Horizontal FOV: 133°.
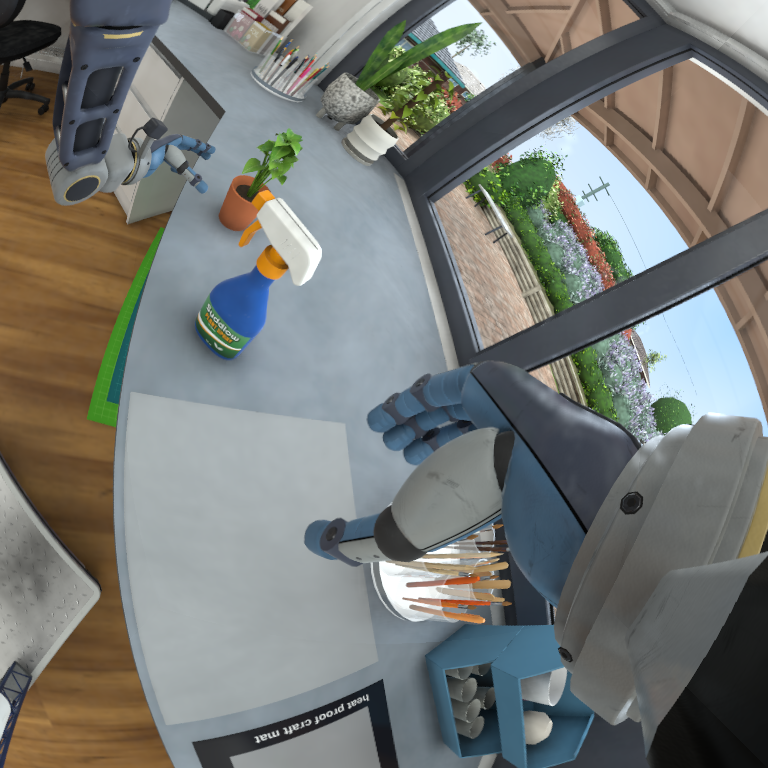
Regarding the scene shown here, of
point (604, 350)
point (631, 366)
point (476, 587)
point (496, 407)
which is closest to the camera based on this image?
point (496, 407)

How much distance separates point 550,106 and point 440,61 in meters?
14.411

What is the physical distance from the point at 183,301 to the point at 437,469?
0.452m

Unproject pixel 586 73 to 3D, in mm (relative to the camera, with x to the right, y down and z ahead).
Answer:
(720, -1103, 636)

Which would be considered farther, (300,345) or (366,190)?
(366,190)

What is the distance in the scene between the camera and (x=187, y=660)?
0.227m

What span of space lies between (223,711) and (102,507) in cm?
81.2

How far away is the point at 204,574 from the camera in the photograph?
0.962ft

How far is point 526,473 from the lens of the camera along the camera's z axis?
0.064 metres

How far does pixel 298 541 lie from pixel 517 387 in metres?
0.401

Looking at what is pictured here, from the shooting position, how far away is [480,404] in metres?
0.098

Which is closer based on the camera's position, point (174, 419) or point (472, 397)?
point (472, 397)

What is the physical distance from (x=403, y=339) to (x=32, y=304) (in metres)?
1.271

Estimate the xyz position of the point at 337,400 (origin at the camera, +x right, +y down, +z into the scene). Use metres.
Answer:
(-0.077, 0.027, 0.543)

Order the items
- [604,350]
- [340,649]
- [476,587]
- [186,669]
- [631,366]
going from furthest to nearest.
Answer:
[631,366], [604,350], [476,587], [340,649], [186,669]

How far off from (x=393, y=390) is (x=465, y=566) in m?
0.378

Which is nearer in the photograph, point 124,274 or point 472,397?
point 472,397

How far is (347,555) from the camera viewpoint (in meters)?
0.101

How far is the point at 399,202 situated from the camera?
1.081 m

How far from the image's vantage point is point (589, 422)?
6.4 cm

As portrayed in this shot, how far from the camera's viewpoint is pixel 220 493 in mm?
349

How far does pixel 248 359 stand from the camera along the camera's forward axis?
447 mm

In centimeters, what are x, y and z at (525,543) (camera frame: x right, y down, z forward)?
(3.0, 3.4, 6.0)
